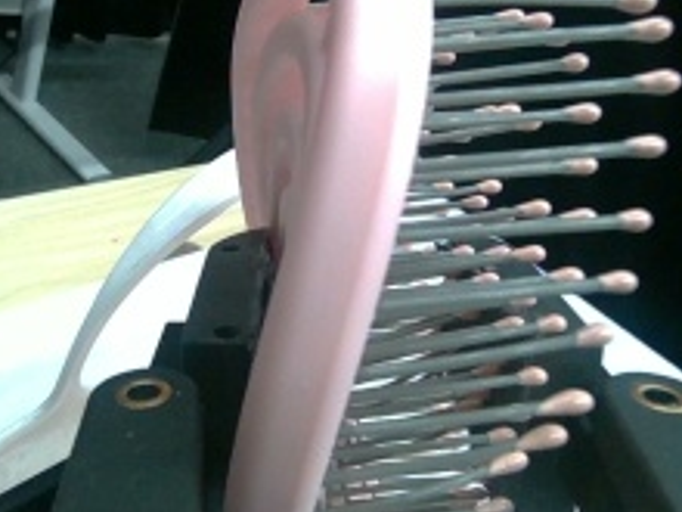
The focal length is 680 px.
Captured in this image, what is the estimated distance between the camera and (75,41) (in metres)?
2.081

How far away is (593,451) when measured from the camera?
7.6 centimetres

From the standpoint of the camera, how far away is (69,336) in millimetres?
288

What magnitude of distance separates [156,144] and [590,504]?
180.1 centimetres

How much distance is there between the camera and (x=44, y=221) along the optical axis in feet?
1.180

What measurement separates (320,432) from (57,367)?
242mm

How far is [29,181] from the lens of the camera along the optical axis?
4.709ft

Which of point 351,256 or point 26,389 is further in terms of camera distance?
point 26,389

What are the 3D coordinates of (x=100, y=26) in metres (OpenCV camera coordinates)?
(-0.741, -0.707, 2.017)

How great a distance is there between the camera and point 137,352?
0.261 metres

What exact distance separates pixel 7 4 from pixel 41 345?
1.535m

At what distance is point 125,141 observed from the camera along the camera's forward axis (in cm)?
173.2

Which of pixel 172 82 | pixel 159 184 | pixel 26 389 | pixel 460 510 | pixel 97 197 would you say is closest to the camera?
pixel 460 510

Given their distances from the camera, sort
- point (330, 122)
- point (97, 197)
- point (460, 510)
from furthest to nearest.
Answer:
1. point (97, 197)
2. point (460, 510)
3. point (330, 122)

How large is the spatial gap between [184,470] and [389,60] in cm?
4.0

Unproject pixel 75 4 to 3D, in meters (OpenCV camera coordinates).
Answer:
(-0.786, -0.745, 1.934)

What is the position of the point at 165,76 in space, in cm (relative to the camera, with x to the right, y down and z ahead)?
(-40.1, -41.1, 150.9)

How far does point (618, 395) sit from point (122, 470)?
0.053 metres

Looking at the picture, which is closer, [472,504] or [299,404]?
[299,404]

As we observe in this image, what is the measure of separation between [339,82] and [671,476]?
46 mm

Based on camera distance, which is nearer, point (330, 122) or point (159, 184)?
point (330, 122)

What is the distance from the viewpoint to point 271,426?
0.060 m

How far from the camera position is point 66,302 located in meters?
0.303
